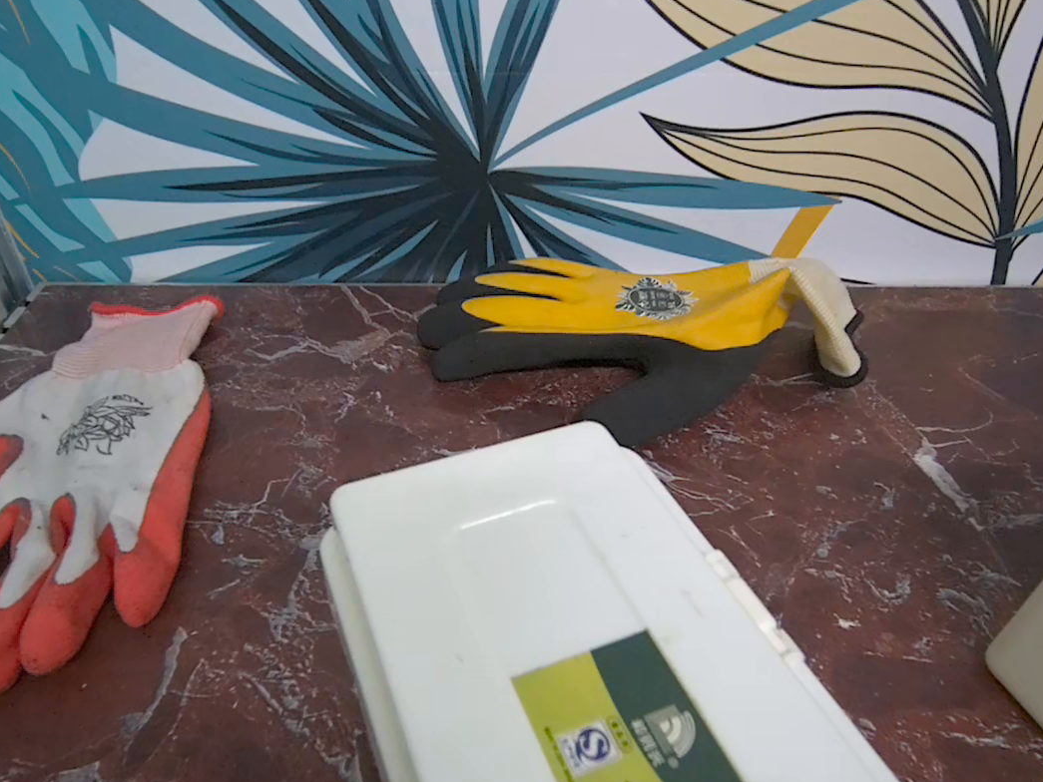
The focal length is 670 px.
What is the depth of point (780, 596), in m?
0.254
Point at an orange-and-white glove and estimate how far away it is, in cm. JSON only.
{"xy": [73, 461], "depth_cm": 28.2}
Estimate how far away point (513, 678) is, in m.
0.127
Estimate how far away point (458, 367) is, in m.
0.335
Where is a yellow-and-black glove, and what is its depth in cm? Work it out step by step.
Location: (685, 327)
Opposite edges: (434, 352), (858, 352)
Span in pixels = 858 - 434 = 424 px
Real span ≈ 20.5 cm
Distance from the camera = focal length × real span / span in pixels = 670 × 20.5 / 424 = 32.4 cm
